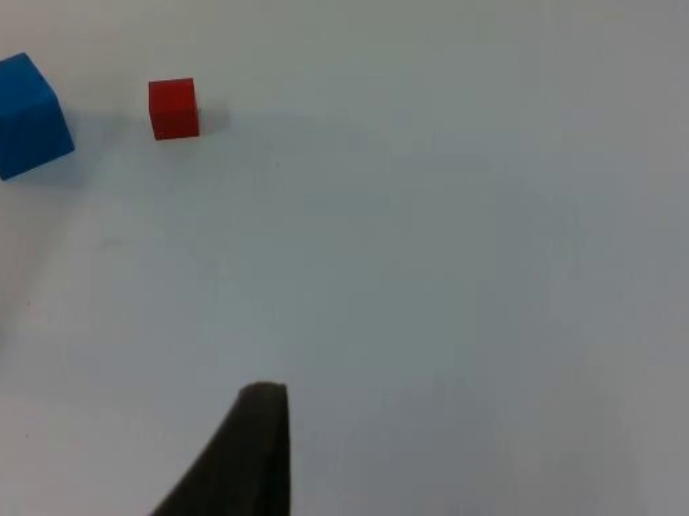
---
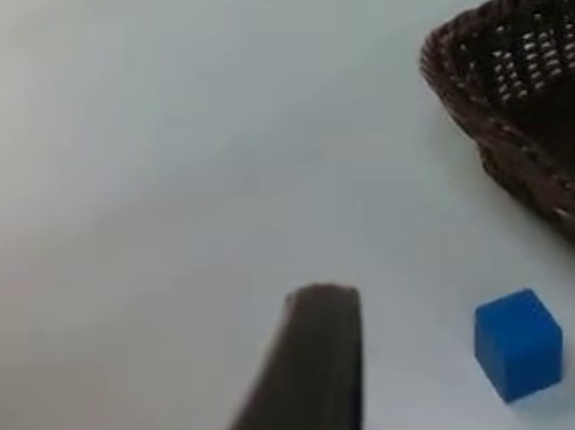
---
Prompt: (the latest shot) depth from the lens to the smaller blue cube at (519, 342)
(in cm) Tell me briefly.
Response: It's roughly 51.0cm from the lens.

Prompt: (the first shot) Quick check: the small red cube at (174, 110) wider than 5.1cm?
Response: Nope

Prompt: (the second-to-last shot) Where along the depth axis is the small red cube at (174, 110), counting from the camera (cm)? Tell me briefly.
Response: The depth is 53.1cm.

